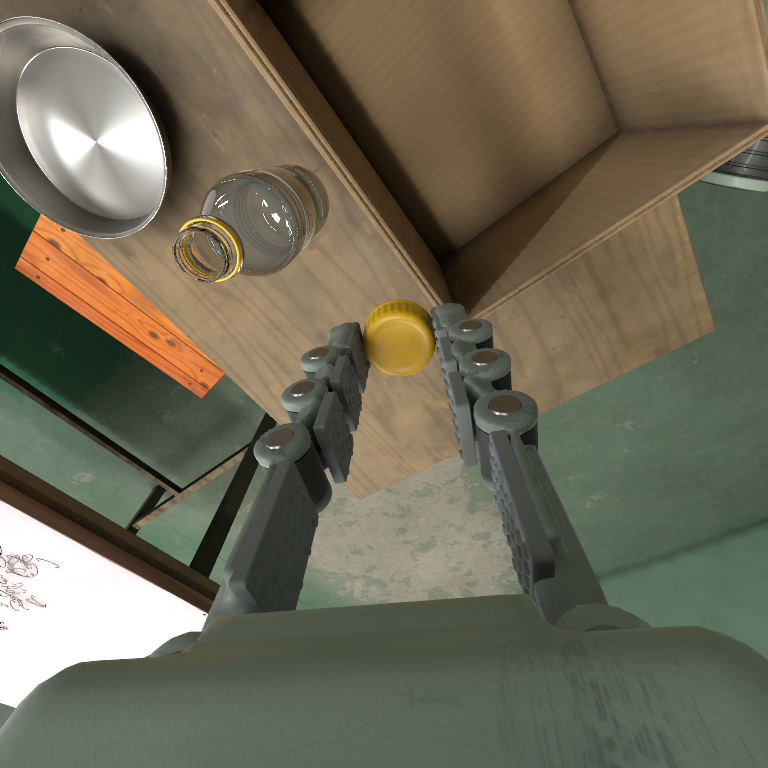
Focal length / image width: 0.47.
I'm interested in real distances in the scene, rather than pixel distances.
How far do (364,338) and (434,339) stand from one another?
0.095 feet

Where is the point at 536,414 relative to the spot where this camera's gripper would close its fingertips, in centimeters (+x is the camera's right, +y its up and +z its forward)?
(2.9, -1.7, -6.2)

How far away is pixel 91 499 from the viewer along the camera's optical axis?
174.3 centimetres

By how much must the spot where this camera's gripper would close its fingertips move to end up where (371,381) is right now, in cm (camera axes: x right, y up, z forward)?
(-2.1, -0.7, 32.0)

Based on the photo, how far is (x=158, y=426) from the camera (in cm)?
150.0

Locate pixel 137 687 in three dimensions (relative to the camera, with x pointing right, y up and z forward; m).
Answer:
(-0.027, -0.033, 0.042)

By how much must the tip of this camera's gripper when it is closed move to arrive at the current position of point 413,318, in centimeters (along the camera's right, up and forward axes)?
(0.6, 1.6, 0.2)

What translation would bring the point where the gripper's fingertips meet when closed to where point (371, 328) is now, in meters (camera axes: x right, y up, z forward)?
(-0.011, 0.013, 0.005)

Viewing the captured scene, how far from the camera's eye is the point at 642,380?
4.340ft

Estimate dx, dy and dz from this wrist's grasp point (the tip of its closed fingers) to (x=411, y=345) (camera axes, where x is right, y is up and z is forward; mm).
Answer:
(6, 6, 8)

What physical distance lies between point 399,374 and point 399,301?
0.102 feet

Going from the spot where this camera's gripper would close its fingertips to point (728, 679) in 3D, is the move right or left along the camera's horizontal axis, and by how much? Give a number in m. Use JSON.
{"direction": "right", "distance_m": 0.023}

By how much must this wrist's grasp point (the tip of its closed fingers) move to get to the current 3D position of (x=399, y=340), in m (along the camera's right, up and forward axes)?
(0.001, 0.008, 0.007)

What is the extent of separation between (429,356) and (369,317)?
31 millimetres

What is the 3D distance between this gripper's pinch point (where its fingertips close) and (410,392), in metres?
0.328

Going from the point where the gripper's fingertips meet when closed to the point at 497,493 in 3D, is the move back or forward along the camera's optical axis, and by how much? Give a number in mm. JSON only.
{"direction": "back", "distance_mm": 64}

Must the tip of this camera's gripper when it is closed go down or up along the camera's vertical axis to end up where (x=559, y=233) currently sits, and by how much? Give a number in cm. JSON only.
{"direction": "up", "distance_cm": 9.1}

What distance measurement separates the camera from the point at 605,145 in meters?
0.318

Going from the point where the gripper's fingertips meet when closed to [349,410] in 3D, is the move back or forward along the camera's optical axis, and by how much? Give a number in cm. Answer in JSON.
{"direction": "back", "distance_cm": 2.0}

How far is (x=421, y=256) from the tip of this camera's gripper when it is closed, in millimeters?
160
